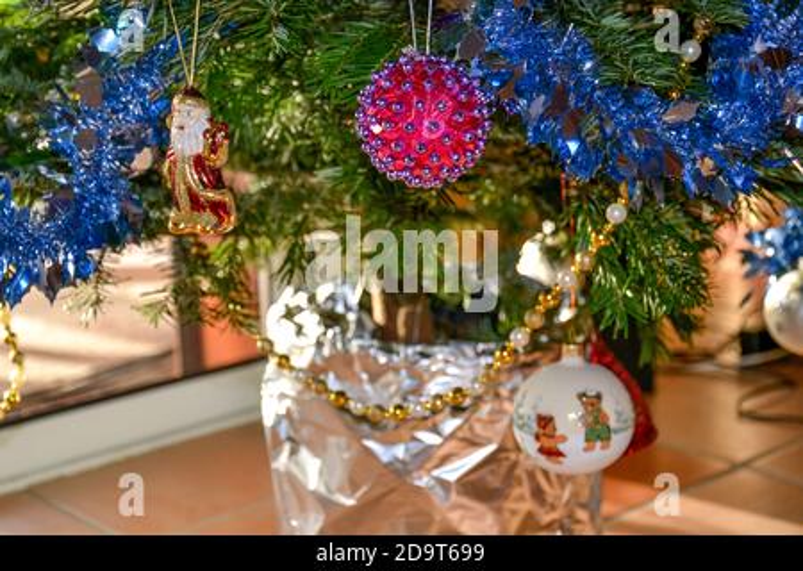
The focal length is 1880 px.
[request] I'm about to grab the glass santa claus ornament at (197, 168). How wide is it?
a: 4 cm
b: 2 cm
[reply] a
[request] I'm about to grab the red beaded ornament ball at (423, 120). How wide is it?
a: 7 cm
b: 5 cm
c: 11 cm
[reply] a
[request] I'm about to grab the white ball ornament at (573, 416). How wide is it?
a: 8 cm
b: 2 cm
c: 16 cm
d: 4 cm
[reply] a
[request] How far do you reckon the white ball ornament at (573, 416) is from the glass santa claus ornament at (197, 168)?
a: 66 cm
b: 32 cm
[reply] b
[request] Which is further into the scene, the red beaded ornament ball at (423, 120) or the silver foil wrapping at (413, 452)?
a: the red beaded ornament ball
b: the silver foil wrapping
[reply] b
